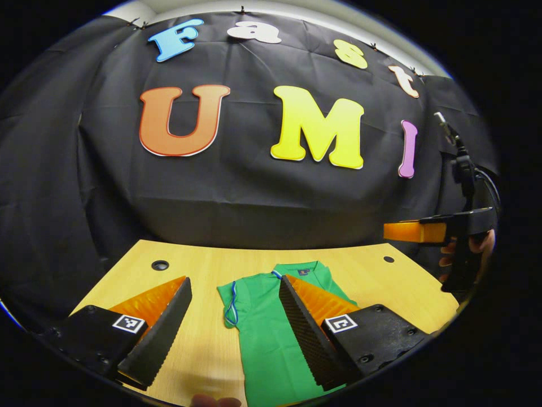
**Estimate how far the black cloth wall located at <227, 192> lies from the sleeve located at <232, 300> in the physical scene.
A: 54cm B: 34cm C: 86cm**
B

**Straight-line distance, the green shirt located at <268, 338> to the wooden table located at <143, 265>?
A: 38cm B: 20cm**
A

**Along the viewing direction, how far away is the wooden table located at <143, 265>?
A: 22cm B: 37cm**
B

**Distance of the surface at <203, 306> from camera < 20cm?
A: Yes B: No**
B

